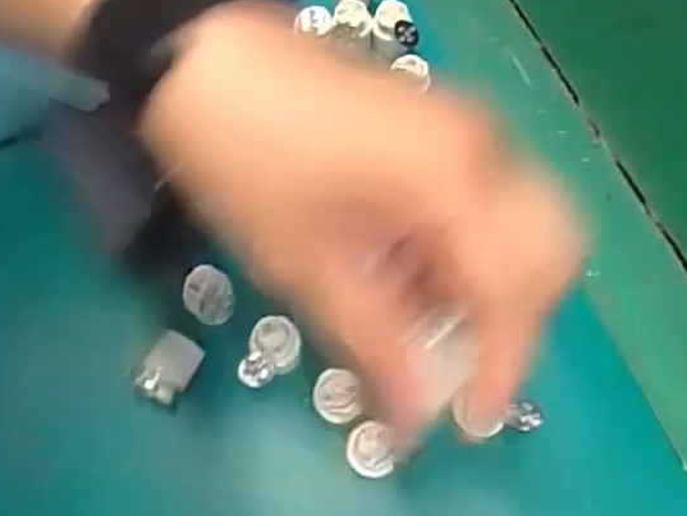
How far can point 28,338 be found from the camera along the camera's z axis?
37.3cm

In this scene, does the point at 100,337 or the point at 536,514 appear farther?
the point at 100,337

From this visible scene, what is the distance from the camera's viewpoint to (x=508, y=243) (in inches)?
7.41

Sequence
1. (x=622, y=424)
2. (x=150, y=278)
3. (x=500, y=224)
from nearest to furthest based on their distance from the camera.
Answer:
(x=500, y=224) → (x=622, y=424) → (x=150, y=278)

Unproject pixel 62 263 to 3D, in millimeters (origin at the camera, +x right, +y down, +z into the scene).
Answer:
(-135, 1, 355)

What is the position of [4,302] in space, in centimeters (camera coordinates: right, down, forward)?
(-16.6, 2.1, 36.5)

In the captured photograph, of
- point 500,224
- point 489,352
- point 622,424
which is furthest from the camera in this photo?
point 622,424

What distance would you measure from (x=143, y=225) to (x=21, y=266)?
67mm

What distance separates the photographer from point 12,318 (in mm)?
369

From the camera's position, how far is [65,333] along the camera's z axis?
372mm

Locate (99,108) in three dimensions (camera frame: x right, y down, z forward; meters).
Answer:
(-0.099, -0.061, 0.295)

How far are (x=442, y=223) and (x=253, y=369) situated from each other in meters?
0.153

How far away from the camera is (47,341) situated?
0.373 m

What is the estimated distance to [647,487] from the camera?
12.62 inches

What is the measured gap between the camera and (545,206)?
18.9 cm

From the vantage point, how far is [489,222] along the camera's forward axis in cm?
18.4

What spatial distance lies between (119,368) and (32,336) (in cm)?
4.6

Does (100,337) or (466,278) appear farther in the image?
(100,337)

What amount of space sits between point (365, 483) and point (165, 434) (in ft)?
0.332

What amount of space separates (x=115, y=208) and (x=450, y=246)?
0.646 ft

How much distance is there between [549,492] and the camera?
0.334 m

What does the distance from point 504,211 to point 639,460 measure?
0.613 ft

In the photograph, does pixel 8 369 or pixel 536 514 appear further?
pixel 8 369
